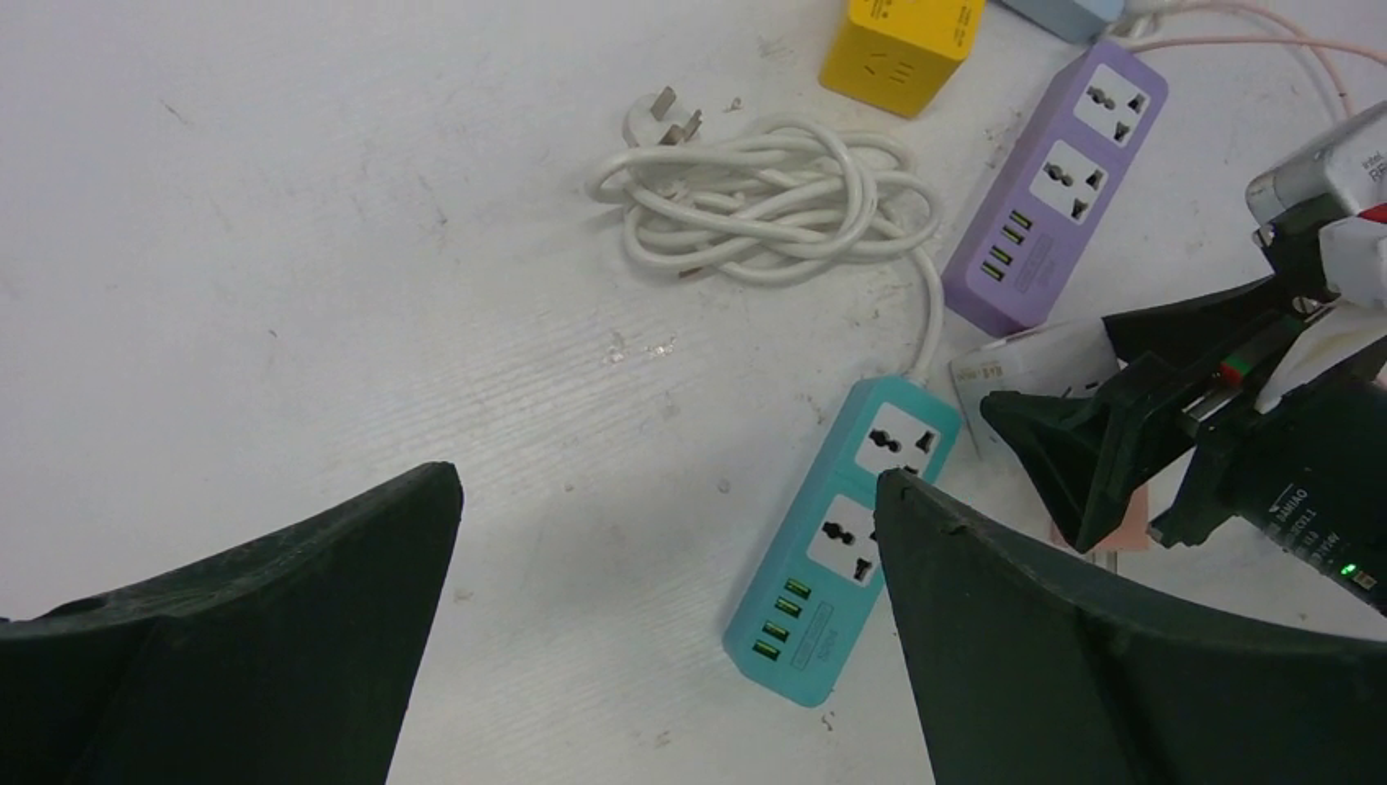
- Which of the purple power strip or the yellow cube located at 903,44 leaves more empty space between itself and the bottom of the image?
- the yellow cube
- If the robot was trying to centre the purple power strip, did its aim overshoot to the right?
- no
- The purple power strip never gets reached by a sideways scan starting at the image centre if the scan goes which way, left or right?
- left
